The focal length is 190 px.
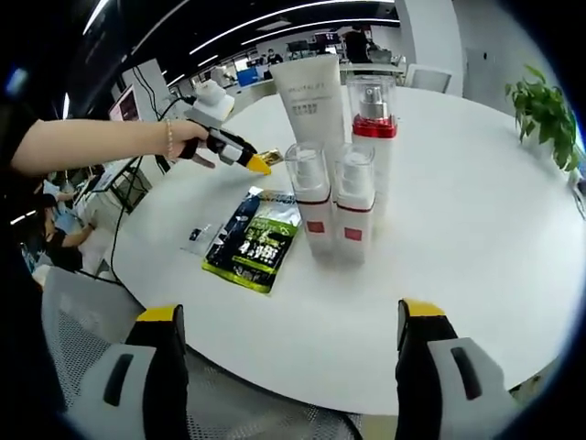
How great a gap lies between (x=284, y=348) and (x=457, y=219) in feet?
0.867

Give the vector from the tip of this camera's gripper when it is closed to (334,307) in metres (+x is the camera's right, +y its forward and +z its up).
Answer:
(0.031, 0.044, -0.029)

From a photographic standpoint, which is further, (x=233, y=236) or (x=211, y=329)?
(x=233, y=236)

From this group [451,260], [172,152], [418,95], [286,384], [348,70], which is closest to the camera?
[286,384]

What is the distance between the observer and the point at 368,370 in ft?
0.397

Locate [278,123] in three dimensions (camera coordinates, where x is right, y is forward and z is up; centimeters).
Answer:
(-3.8, 56.6, 31.2)

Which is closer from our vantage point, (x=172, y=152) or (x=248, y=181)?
(x=172, y=152)

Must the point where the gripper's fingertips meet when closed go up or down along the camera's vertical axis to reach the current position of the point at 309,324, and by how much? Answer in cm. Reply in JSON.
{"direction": "down", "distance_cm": 4.4}

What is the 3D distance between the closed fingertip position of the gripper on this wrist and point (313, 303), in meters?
0.061

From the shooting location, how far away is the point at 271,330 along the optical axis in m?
0.170

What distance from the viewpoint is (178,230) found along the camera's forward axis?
31.9 centimetres

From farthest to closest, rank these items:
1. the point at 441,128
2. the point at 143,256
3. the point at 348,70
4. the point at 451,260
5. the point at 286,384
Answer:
the point at 348,70 → the point at 441,128 → the point at 143,256 → the point at 451,260 → the point at 286,384

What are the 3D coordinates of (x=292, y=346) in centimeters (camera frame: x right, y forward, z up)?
(0.2, 15.5, -11.8)

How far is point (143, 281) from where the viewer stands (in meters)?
0.254

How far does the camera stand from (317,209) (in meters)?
0.160

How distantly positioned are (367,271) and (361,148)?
127mm

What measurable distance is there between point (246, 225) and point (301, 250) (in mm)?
93

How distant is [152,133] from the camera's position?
0.221 meters

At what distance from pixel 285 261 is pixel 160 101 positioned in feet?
15.235

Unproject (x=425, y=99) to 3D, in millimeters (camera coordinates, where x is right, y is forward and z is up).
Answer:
(566, 546, 510)

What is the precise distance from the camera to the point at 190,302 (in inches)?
8.31

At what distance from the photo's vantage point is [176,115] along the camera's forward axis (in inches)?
109.28

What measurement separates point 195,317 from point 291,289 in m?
0.126

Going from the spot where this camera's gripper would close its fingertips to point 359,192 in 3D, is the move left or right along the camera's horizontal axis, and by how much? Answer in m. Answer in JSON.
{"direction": "right", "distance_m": 0.037}

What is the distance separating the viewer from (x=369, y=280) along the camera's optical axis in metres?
0.181

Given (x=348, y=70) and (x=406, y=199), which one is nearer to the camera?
(x=406, y=199)

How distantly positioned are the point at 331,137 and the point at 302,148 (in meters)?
0.042
